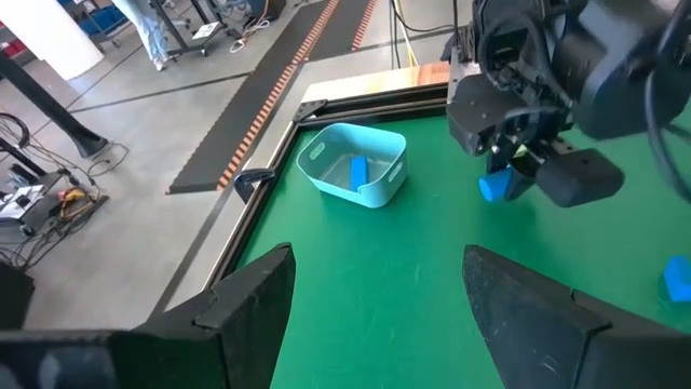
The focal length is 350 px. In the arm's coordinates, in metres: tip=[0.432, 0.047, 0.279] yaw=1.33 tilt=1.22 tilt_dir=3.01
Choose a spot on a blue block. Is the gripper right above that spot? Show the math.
Blue block: at (358, 161)
Spot straight below the gripper: below the picture
Gap right in the picture ≈ -0.062 m
Gap up in the picture ≈ 0.373 m
Picture right, in the arm's axes = (cos(yaw), sin(yaw)) = (cos(1.33), sin(1.33)) = (0.238, 0.971)
Picture up, in the arm's axes = (-sin(yaw), cos(yaw)) = (-0.971, 0.238)
Move = gap right × picture right + gap up × picture up = -0.062 × (0.238, 0.971) + 0.373 × (-0.971, 0.238) = (-0.377, 0.029) m
Target = tip + move = (0.432, 0.047) + (-0.377, 0.029) = (0.055, 0.076) m
Distance to move = √((-0.377)² + 0.029²) = 0.378 m
Lined up (within 0.02 m)? 0.378 ≥ 0.02, so no
